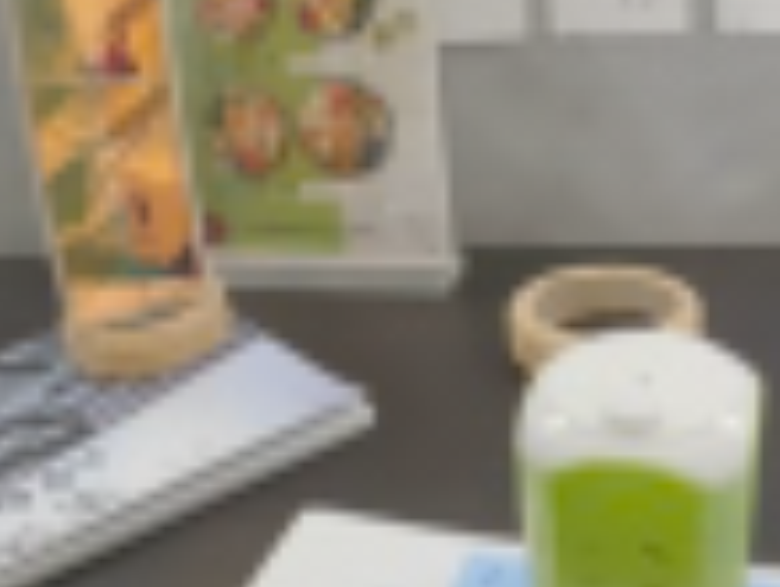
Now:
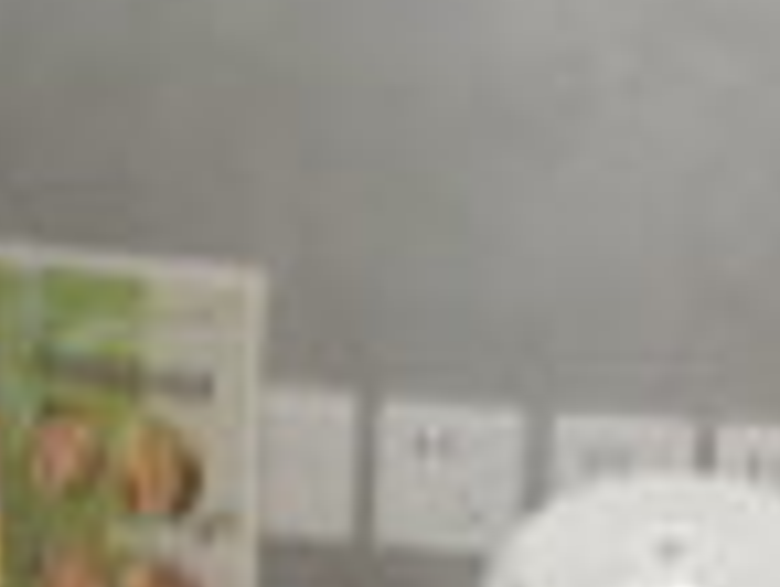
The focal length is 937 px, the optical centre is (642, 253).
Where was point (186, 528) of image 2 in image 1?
[365, 39]
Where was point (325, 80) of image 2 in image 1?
out of view
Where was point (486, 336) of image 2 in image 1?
out of view
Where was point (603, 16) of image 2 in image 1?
out of view
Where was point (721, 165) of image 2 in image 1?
out of view
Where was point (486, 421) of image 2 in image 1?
out of view
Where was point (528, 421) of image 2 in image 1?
out of view
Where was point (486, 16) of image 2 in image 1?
out of view
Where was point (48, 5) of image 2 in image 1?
out of view
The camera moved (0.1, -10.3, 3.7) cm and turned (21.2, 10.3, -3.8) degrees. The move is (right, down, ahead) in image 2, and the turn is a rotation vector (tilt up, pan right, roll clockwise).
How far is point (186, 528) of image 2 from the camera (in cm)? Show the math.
Match in image 1: (365, 39)
Lens distortion: too large to triangulate
Depth ≈ 47.4 cm
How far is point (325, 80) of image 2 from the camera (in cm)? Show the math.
Match in image 1: out of view, so can't triangulate
Depth ≈ 54.4 cm
